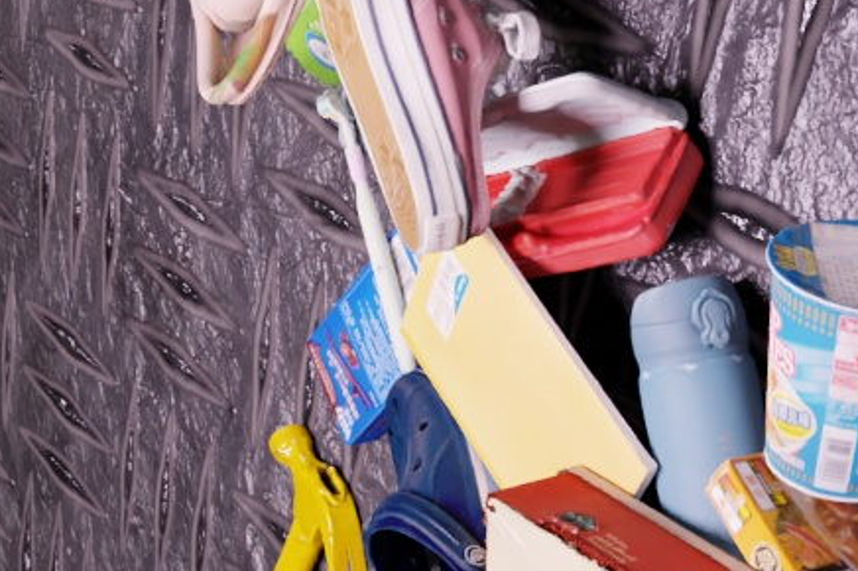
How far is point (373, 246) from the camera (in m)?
1.155
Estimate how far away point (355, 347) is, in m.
1.197
